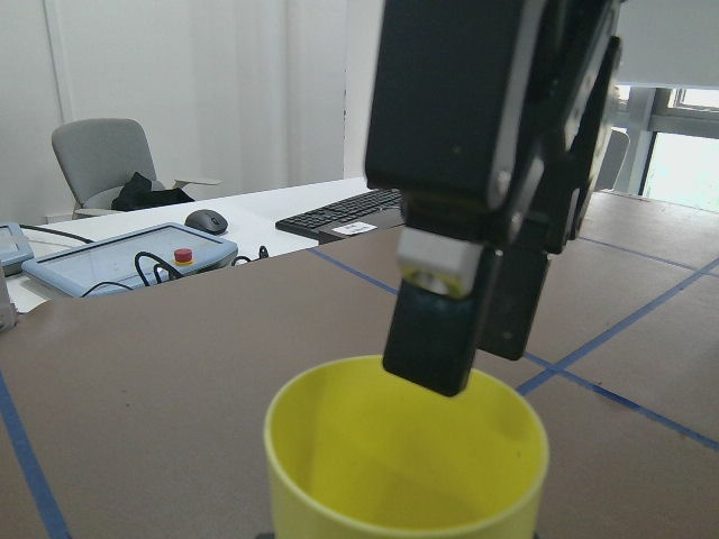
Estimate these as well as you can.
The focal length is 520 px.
### how far is the spot at <118, 339> from the spot at <124, 42> in real life
About 2139 millimetres

### What's the additional depth of the spot at <594, 239> compared with the spot at <609, 96>?
About 670 millimetres

### closer to camera: the spot at <124, 42> or the spot at <147, 464>?
The spot at <147, 464>

### How far away from the viewer does the spot at <669, 438> sit?
About 402 millimetres

### Camera-to-spot at <67, 266> range?
About 850 millimetres

### Tell me how far it is between the spot at <669, 438> and the spot at <594, 239>.
About 501 millimetres

### Please report the distance between the lens and the spot at <118, 339>.
About 509 millimetres

